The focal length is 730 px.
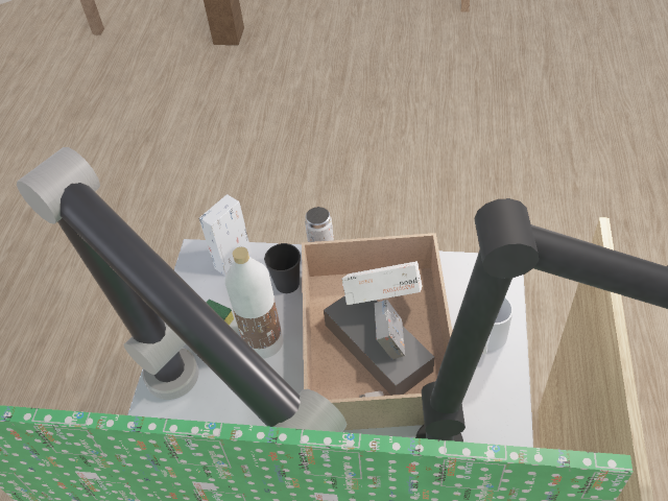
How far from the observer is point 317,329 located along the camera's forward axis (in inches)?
64.18

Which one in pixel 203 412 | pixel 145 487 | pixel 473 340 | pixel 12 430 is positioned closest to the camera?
pixel 12 430

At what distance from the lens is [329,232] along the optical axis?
1.66 m

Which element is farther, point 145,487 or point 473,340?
point 473,340

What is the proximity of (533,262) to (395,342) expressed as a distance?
565mm

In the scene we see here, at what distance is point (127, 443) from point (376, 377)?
71.6 cm

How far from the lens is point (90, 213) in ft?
3.78

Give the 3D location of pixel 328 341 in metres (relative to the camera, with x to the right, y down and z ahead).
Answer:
(-0.013, 0.200, 1.608)

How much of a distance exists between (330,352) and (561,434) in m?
0.74

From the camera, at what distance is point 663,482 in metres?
2.15

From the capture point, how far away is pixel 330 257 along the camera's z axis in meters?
1.67

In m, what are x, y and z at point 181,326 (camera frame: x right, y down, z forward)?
(-0.232, 0.115, 1.111)

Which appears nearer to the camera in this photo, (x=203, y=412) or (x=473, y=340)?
(x=473, y=340)

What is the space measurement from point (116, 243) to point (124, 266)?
1.52 inches

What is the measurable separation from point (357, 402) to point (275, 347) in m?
0.27

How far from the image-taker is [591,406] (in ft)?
5.28

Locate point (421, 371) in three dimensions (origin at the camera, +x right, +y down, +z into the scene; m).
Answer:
(0.178, 0.246, 1.496)

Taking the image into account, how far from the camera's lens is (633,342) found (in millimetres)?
2451

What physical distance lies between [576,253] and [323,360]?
0.76 metres

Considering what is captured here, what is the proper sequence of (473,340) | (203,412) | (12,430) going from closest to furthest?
(12,430), (473,340), (203,412)

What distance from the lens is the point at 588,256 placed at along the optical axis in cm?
93.6

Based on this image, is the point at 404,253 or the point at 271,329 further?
the point at 404,253

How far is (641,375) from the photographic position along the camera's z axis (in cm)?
237.3
